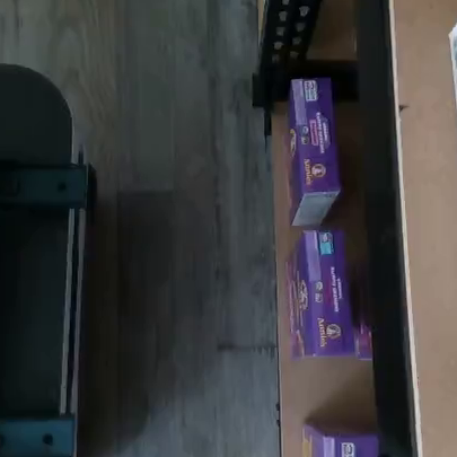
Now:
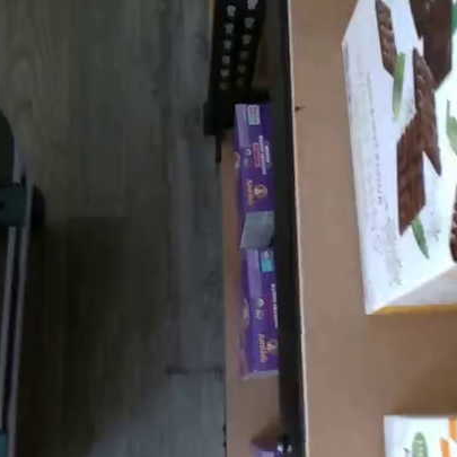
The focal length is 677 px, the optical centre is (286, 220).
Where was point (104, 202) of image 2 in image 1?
[153, 177]
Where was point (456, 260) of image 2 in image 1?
out of view
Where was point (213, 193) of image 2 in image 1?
[263, 167]
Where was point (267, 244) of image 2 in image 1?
[320, 223]
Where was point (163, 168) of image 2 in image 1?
[211, 142]
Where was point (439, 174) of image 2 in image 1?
out of view
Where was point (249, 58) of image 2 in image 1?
[306, 30]
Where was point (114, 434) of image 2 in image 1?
[167, 409]
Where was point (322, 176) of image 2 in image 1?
[430, 182]
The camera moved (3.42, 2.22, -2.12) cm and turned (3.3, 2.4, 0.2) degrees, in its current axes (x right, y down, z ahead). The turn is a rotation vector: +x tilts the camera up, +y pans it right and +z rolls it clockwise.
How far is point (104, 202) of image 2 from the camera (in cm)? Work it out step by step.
In image 1: (153, 177)
Lens distortion: small
With the camera's turn undone = (153, 177) rotated by (-3.3, -2.4, -0.2) degrees = (123, 216)
Disparity in x = 123 - 104 = 19 px
Pixels from centre = 123 - 286 = -163 px
Depth = (focal length * move right - pixels from centre * move ahead) / disparity = (677 * 3.42 - (-163) * (-2.12)) / 19 = (2315.34 - 345.56) / 19 = 1969.78 / 19 = 103.7 cm
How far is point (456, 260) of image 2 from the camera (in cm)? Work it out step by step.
In image 1: out of view, so can't triangulate
Estimated depth ~ 20.6 cm
